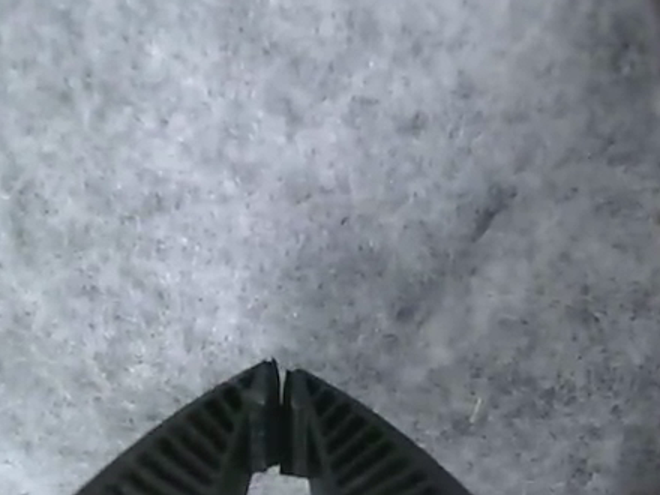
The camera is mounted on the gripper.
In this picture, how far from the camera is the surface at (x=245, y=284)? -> around 136 mm
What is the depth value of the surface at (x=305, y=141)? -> around 133 mm
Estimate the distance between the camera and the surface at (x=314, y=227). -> around 135 mm
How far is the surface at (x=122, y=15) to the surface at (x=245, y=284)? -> around 55 mm
